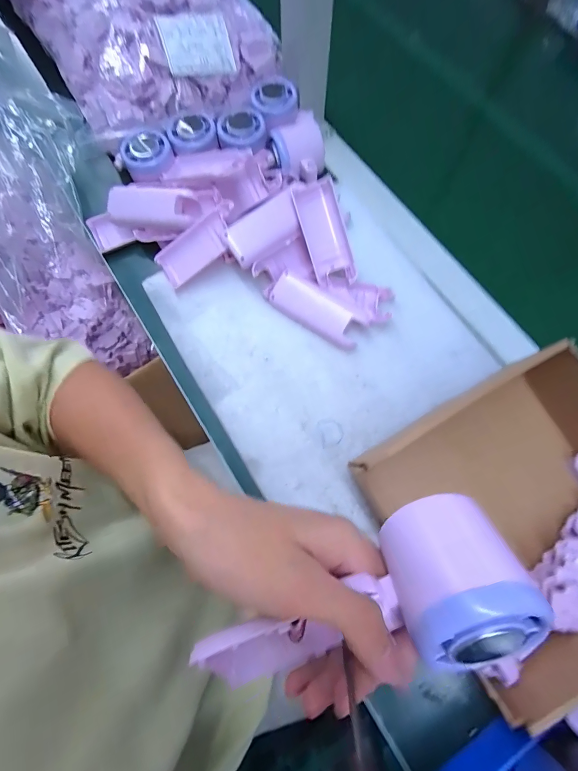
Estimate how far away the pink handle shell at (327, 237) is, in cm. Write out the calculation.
Opposite edges: (320, 178), (351, 283)
Real span: about 11.3 cm
Apparent span = sqrt((351 - 320)^2 + (283 - 178)^2) = 109 px
Focal length: about 350 px
Depth = focal length * real span / apparent span = 350 * 11.3 / 109 = 36.3 cm
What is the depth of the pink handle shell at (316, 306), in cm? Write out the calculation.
Opposite edges: (268, 294), (354, 346)
Real span: about 10.5 cm
Apparent span = sqrt((354 - 268)^2 + (346 - 294)^2) = 100 px
Depth = focal length * real span / apparent span = 350 * 10.5 / 100 = 36.8 cm
